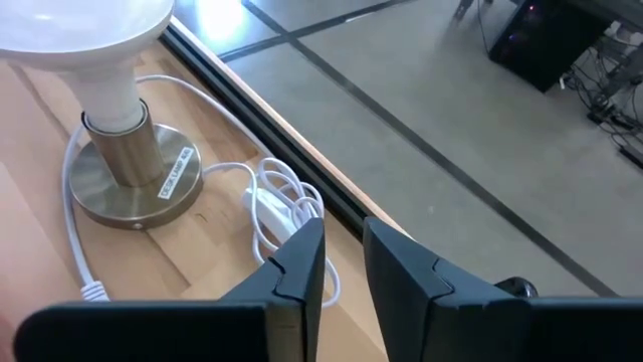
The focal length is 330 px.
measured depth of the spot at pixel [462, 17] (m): 2.59
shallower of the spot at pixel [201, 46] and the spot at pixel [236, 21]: spot at pixel [201, 46]
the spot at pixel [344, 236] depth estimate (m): 0.28
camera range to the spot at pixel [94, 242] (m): 0.24
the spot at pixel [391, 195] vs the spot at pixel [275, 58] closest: spot at pixel [391, 195]
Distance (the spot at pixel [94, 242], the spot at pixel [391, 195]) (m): 1.28
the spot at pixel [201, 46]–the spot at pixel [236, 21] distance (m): 1.80
